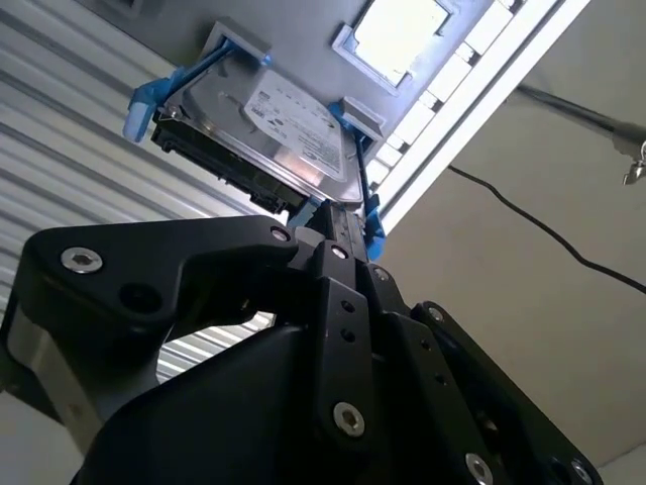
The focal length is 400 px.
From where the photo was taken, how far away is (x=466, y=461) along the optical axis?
6.6 centimetres

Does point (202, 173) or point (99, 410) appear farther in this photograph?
point (202, 173)

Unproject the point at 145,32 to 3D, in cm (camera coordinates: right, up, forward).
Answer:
(-12.4, 14.7, 28.0)

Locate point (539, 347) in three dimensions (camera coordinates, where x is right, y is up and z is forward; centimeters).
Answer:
(90.8, -44.2, 165.1)

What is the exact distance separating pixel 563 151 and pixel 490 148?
22.1 centimetres

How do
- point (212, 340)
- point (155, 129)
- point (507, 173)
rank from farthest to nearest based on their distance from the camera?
point (507, 173) → point (212, 340) → point (155, 129)

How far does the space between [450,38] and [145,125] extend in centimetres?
22.0

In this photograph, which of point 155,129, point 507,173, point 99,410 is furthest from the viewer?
point 507,173

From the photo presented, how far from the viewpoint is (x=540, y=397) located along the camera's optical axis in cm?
184.9

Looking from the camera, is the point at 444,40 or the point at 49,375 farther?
the point at 444,40

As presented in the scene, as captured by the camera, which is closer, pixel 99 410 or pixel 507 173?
pixel 99 410

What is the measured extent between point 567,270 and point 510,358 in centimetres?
48.1

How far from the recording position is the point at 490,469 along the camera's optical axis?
0.218 feet

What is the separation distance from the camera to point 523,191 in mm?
1219

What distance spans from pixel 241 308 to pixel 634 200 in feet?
5.042

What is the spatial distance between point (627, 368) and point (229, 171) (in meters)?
2.176

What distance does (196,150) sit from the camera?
162 mm

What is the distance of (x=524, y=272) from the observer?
141.6 cm

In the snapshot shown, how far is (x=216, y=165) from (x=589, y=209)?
1429 millimetres

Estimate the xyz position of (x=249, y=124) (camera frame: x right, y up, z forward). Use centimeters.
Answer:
(-3.2, 5.2, 18.0)

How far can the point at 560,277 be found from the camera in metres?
1.438

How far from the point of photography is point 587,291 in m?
1.484

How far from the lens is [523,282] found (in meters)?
1.442
